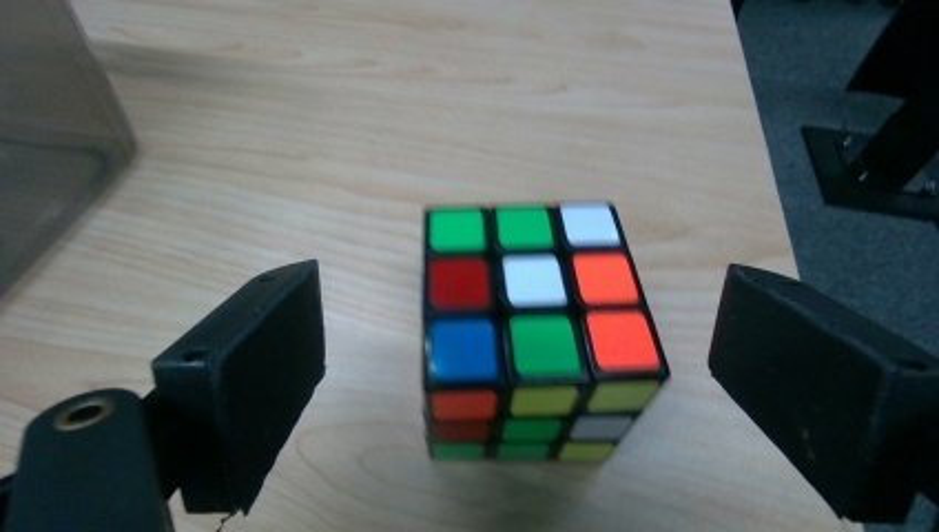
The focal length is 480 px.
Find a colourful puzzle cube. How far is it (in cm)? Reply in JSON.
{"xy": [545, 369], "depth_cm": 10.7}
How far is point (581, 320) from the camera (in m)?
0.12
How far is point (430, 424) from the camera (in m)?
0.12
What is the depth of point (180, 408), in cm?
6.1
